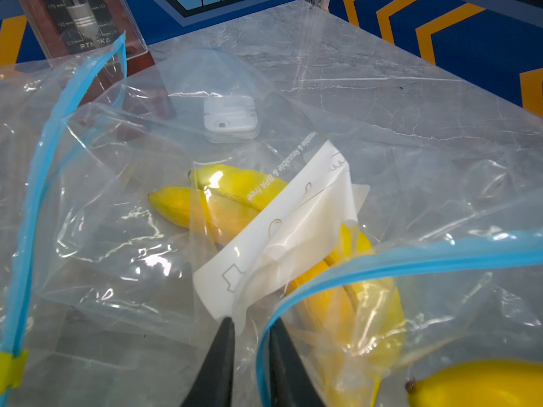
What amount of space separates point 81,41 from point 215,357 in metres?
0.240

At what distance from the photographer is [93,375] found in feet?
0.429

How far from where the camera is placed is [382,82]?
321mm

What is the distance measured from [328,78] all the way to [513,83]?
0.288m

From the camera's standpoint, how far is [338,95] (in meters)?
0.297

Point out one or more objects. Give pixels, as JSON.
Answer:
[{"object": "blue zip strip", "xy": [428, 257]}]

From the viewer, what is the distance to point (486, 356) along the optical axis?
163mm

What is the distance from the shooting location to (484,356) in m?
0.162

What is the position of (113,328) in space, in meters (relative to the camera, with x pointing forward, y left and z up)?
(0.144, 0.105, -0.077)

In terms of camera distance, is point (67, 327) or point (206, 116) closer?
point (67, 327)

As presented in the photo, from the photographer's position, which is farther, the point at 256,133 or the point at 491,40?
the point at 491,40

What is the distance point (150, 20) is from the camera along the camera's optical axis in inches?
13.64

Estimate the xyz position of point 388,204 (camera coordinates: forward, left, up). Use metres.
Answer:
(0.217, -0.105, 0.000)

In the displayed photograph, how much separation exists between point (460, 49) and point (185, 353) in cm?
54.3

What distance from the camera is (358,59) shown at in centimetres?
34.9

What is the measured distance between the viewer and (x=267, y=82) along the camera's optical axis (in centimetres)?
30.2

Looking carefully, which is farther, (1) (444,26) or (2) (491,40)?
(1) (444,26)

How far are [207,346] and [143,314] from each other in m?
0.048
